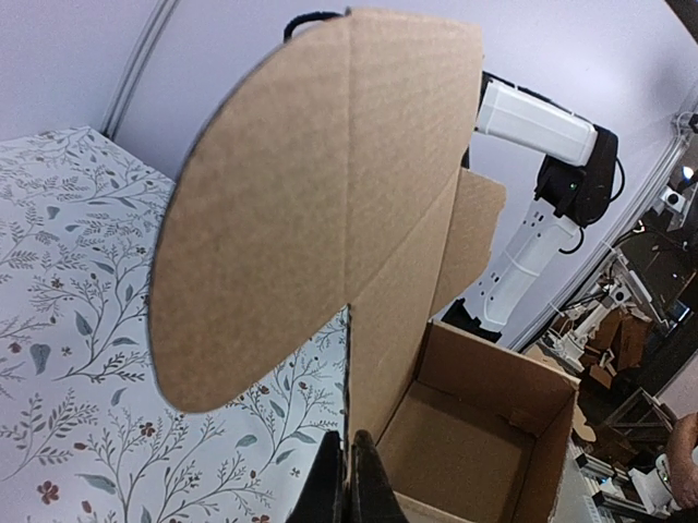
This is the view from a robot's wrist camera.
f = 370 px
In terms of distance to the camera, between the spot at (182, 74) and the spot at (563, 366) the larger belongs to the spot at (563, 366).
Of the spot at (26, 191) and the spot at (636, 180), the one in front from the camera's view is the spot at (26, 191).
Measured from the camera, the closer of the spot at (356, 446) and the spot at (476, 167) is the spot at (356, 446).
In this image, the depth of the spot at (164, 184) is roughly 607 mm.
